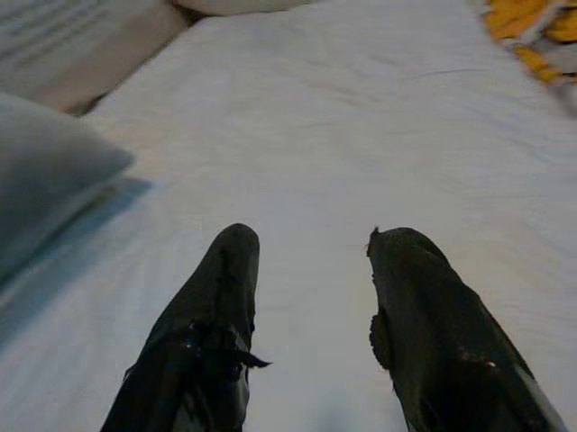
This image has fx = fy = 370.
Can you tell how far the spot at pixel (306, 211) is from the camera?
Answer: The depth is 35.0 cm.
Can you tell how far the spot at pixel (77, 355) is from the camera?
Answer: The depth is 27.1 cm.
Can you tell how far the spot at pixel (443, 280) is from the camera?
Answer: The depth is 7.0 cm.
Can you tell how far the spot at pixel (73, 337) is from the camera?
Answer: The depth is 28.4 cm.
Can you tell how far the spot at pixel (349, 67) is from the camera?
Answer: The depth is 58.6 cm.
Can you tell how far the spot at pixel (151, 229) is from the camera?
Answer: The depth is 36.5 cm.
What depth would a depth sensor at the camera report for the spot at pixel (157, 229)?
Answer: About 36.5 cm from the camera.
